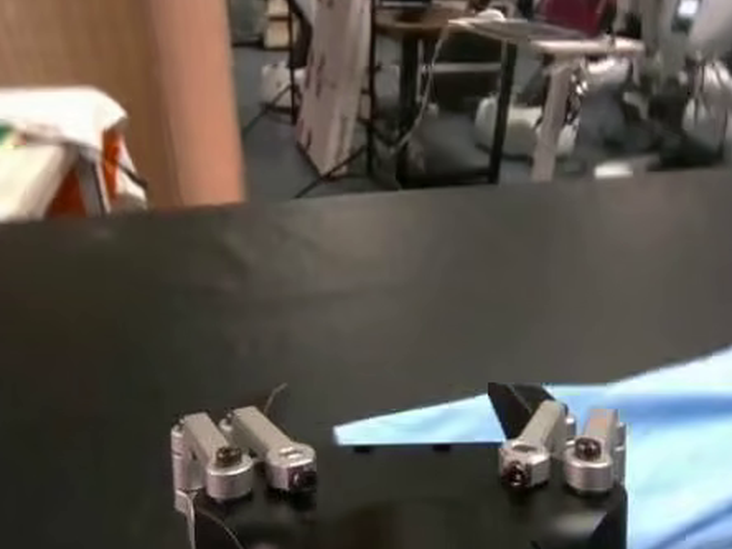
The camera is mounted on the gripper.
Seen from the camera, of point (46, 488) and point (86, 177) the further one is point (86, 177).
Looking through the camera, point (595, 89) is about 2003 millimeters away.
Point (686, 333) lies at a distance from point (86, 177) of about 1041 millimeters.
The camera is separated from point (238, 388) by 367 millimeters.
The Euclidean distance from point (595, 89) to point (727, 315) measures 1807 millimeters.
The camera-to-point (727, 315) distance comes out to 447 millimeters.
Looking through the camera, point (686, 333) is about 424 millimeters away.
